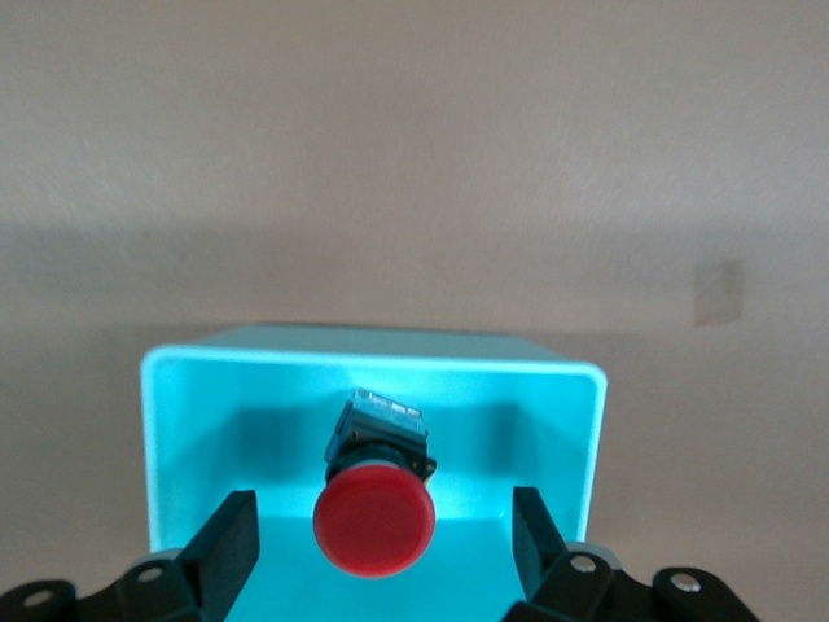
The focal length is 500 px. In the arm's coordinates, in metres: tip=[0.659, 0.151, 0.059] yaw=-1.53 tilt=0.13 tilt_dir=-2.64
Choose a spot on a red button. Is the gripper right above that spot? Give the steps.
Red button: at (373, 521)
Where the gripper would land: (387, 506)
Offset right in the image ≈ -0.004 m
Offset up in the image ≈ 0.003 m
Image right, in the arm's axes = (cos(yaw), sin(yaw)) = (cos(-1.53), sin(-1.53)) = (0.041, -0.999)
Image up, in the arm's axes = (-sin(yaw), cos(yaw)) = (0.999, 0.041)
Move = offset right * image right + offset up * image up = -0.004 * (0.041, -0.999) + 0.003 * (0.999, 0.041) = (0.003, 0.004) m
Target = tip + move = (0.659, 0.151) + (0.003, 0.004) = (0.662, 0.155) m
Distance to move = sqrt(0.003^2 + 0.004^2) = 0.005 m
Lined up (within 0.02 m)? 0.005 < 0.02, so yes
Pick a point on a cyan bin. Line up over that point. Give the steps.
Cyan bin: at (376, 357)
Where the gripper would land: (387, 506)
Offset right in the image ≈ -0.002 m
Offset up in the image ≈ 0.050 m
Image right, in the arm's axes = (cos(yaw), sin(yaw)) = (cos(-1.53), sin(-1.53)) = (0.041, -0.999)
Image up, in the arm's axes = (-sin(yaw), cos(yaw)) = (0.999, 0.041)
Move = offset right * image right + offset up * image up = -0.002 * (0.041, -0.999) + 0.050 * (0.999, 0.041) = (0.050, 0.004) m
Target = tip + move = (0.659, 0.151) + (0.050, 0.004) = (0.709, 0.155) m
Distance to move = sqrt(0.050^2 + 0.004^2) = 0.050 m
Already lined up (within 0.02 m)? 0.050 >= 0.02, so no
